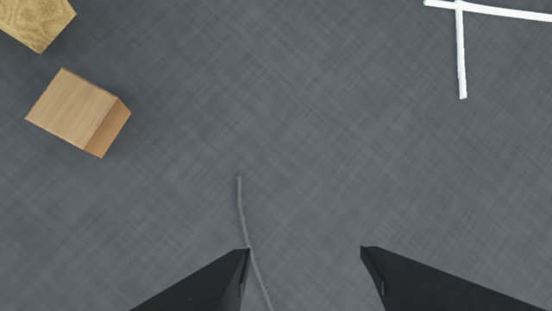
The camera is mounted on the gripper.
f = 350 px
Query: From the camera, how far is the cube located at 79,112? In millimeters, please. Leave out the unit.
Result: 193
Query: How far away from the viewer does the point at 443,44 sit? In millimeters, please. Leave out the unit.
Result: 282
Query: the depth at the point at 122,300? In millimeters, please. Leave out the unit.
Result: 213
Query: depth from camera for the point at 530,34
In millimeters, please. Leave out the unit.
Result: 298
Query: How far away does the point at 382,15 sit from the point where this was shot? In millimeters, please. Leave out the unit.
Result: 277
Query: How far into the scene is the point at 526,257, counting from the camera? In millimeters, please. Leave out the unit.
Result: 264
